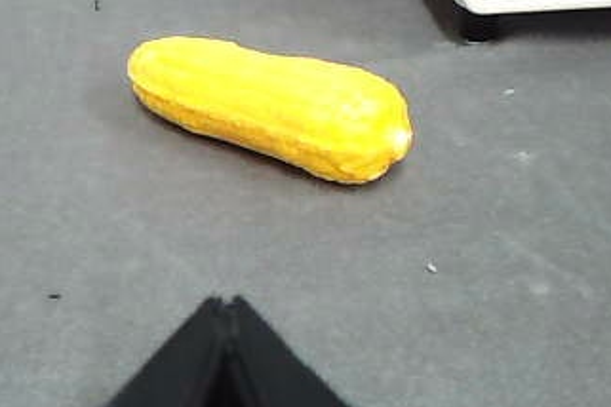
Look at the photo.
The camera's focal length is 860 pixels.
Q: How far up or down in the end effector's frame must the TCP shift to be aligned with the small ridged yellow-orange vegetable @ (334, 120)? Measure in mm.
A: In the end effector's frame, the vertical correction needed to align with the small ridged yellow-orange vegetable @ (334, 120) is 33 mm down.
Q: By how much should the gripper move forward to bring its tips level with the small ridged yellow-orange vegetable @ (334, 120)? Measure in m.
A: The small ridged yellow-orange vegetable @ (334, 120): 0.206 m.
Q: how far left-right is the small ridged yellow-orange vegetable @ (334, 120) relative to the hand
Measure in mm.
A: Roughly 41 mm right for the small ridged yellow-orange vegetable @ (334, 120).
